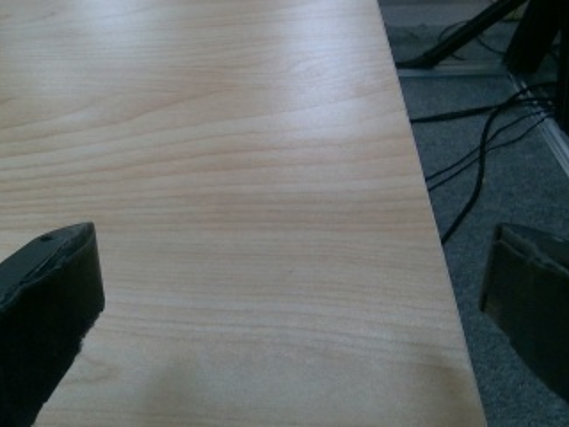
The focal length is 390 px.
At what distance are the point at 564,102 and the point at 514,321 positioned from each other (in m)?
1.323

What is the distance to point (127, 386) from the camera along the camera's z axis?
0.107 meters

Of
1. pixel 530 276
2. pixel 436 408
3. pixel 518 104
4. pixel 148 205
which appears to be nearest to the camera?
pixel 530 276

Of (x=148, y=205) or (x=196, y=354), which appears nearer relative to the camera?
(x=196, y=354)

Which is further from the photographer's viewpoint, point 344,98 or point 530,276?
point 344,98

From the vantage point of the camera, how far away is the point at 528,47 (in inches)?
49.60

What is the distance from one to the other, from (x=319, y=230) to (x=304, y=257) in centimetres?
1.2

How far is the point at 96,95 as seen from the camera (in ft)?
0.631

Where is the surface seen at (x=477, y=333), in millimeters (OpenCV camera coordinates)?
(386, 241, 801)

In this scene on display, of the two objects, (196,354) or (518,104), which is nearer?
(196,354)

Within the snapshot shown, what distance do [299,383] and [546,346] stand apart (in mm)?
60

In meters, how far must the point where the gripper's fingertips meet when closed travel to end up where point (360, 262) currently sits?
0.032

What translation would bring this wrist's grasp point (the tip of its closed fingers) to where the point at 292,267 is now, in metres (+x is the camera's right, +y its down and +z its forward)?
(0.001, 0.012, 0.018)

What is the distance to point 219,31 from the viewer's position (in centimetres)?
22.8

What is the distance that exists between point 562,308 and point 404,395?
0.169 ft

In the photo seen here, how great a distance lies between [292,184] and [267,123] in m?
0.038

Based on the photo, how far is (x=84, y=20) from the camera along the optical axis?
0.801 ft

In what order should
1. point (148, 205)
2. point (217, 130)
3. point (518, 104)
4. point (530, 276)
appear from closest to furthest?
1. point (530, 276)
2. point (148, 205)
3. point (217, 130)
4. point (518, 104)

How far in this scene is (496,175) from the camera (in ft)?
3.483

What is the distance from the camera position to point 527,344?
0.256 ft

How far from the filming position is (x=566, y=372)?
70mm

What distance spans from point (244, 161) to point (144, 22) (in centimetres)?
14.5

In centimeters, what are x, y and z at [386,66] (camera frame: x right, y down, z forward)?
(5.2, -7.5, 20.0)

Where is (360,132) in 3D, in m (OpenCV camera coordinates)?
(0.032, -0.035, 0.170)

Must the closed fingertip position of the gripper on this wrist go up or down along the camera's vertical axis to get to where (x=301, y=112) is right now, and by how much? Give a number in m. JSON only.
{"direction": "up", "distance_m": 0.053}

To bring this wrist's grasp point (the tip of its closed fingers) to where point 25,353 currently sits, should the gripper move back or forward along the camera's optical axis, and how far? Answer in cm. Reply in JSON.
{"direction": "back", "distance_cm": 5.3}

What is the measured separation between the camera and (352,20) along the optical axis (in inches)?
9.07
